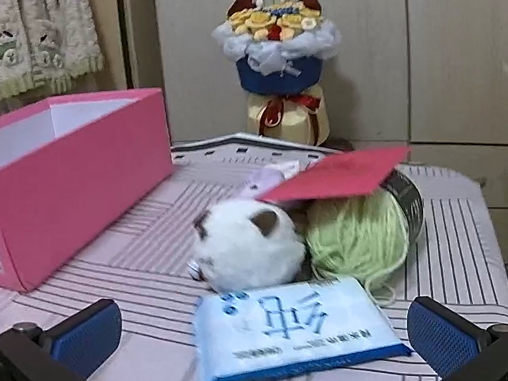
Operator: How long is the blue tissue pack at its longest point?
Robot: 12.1 centimetres.
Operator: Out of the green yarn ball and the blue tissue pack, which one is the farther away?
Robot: The green yarn ball.
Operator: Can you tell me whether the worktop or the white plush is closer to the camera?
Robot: The white plush.
